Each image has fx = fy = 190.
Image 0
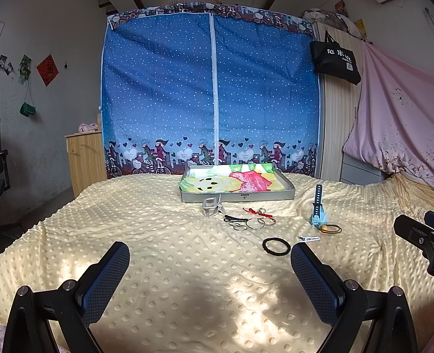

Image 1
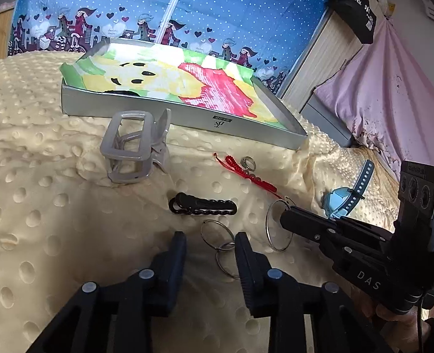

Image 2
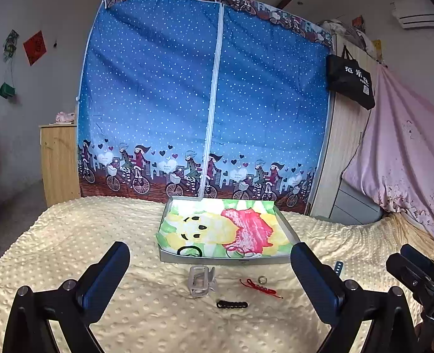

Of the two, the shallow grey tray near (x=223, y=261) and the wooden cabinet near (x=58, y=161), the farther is the wooden cabinet.
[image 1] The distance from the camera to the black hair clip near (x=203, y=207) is 141 millimeters.
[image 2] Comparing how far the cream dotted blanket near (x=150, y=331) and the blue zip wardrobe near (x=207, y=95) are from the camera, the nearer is the cream dotted blanket.
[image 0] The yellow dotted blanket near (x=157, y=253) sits 317 millimeters from the camera.
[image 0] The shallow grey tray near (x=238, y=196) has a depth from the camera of 552 millimeters.
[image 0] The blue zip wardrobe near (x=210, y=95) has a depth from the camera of 1138 millimeters.
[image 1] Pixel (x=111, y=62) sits 258 millimeters from the camera.
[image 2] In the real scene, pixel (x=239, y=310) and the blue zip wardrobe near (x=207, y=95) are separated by 944 millimeters, point to point.
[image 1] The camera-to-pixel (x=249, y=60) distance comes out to 812 millimeters.
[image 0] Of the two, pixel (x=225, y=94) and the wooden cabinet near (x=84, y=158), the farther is the wooden cabinet near (x=84, y=158).
